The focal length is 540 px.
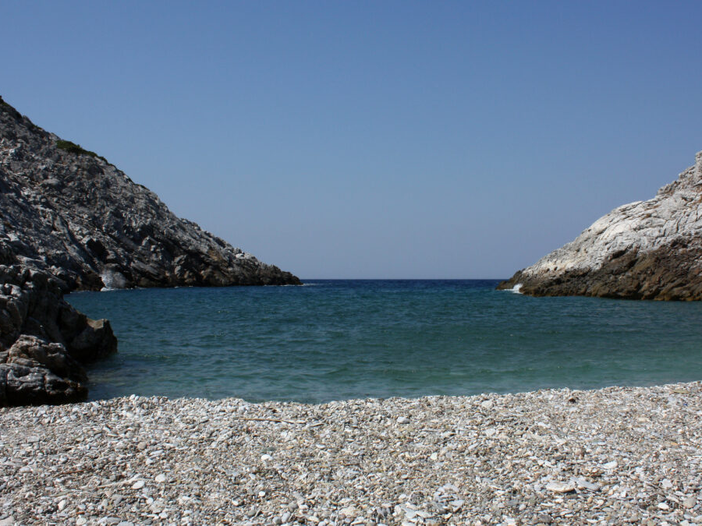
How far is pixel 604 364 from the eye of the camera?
18.3 metres

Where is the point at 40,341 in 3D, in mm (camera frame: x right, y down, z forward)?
(-8452, 2157, 15558)

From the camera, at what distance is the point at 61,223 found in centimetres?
7441

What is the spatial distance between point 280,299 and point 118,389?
145 ft

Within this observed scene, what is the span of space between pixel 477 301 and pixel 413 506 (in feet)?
170

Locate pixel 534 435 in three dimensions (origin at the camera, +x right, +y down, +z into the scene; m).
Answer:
(3.18, 3.00, 9.14)

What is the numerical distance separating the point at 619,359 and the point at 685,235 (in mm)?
35472

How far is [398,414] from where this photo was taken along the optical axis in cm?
1082

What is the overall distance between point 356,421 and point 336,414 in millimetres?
626

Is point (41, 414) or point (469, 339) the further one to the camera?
point (469, 339)

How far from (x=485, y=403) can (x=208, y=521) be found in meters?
6.79

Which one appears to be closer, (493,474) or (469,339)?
(493,474)

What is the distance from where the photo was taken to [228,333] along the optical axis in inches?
1092

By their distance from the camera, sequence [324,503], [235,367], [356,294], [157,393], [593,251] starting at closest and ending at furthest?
1. [324,503]
2. [157,393]
3. [235,367]
4. [593,251]
5. [356,294]

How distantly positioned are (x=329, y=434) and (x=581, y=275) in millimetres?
55835

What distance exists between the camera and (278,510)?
6.76 meters

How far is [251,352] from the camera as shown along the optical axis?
21.7 m

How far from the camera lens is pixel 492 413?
10.7 metres

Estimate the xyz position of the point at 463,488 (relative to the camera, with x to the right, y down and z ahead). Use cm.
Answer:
(152, 303, 718)

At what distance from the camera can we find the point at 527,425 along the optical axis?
31.9 ft

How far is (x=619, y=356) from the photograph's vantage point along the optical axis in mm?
19852

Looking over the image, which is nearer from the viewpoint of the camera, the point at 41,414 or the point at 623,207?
the point at 41,414

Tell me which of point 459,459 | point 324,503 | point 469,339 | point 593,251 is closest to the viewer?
point 324,503
